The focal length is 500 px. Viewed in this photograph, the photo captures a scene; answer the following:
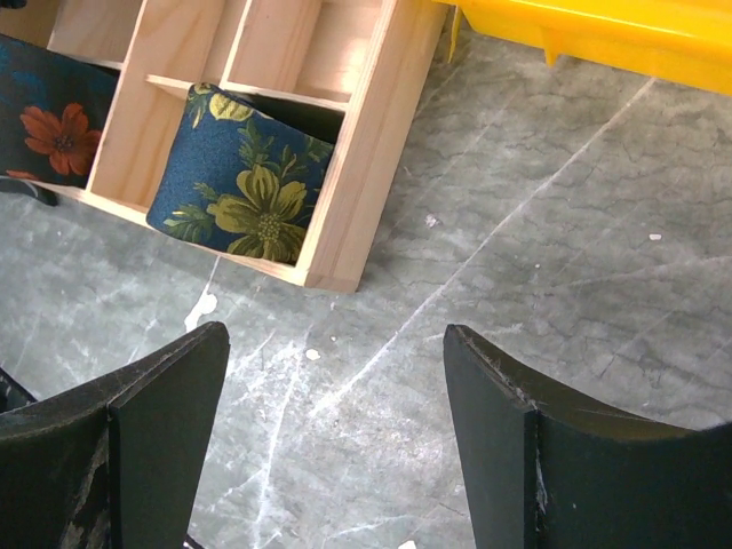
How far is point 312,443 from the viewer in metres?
0.265

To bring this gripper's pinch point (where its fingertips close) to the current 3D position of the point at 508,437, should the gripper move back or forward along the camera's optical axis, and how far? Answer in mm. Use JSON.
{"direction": "back", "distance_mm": 60}

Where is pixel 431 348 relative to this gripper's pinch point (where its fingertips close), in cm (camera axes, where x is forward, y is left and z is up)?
(9.5, -4.1, -1.8)

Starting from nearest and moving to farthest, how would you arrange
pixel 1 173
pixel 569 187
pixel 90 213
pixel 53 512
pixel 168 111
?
pixel 53 512
pixel 569 187
pixel 1 173
pixel 168 111
pixel 90 213

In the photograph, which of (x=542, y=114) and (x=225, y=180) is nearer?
(x=225, y=180)

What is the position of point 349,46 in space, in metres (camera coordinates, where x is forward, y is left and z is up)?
(0.277, 0.010, 0.128)

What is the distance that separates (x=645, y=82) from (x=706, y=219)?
0.065 metres

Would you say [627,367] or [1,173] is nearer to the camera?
[627,367]

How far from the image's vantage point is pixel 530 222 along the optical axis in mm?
231

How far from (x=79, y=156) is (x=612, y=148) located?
0.276 meters

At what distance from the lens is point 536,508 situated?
76mm

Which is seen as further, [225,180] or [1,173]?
[1,173]

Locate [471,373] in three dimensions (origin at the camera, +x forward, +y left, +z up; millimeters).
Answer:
(116, -24, -23)

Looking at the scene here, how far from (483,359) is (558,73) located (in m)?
0.178

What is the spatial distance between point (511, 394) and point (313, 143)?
0.471ft

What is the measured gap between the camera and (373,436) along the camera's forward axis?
25.2cm

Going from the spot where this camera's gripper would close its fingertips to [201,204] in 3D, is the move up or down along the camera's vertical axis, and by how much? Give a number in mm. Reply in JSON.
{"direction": "up", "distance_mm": 45}

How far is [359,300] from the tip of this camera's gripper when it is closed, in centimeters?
11.3

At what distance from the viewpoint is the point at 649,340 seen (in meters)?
0.208

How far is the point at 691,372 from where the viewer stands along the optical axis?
0.660ft

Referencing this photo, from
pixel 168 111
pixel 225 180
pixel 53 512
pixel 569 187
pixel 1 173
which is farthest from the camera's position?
pixel 168 111

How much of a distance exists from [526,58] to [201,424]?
0.217 metres

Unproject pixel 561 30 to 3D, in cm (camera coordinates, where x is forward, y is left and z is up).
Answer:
(20.2, -7.9, 9.9)

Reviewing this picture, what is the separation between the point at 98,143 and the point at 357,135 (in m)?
0.165

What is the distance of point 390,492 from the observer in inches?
9.66

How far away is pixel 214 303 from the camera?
0.300 metres

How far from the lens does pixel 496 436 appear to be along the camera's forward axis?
0.096 metres
